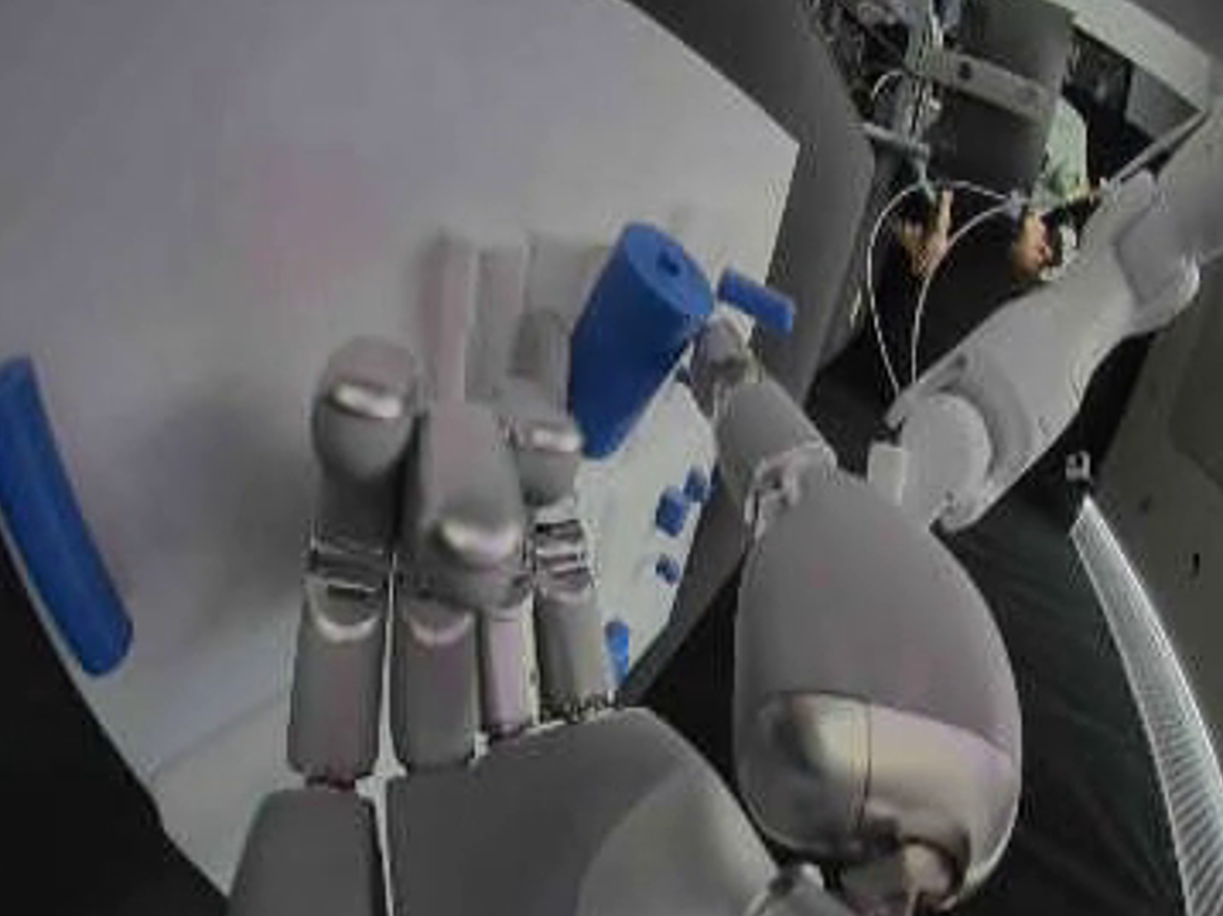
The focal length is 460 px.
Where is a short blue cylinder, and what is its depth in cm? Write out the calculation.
Position in the image: (647, 299)
Edge pixels: (579, 318), (672, 369)
Apparent size = sqrt((672 - 579)^2 + (369 - 318)^2) = 106 px
Real size: about 3.3 cm
Distance from the camera = focal length * real size / apparent size = 460 * 3.3 / 106 = 14.3 cm
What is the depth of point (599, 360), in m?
0.15
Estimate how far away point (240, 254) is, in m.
0.07
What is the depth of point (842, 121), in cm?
37.0
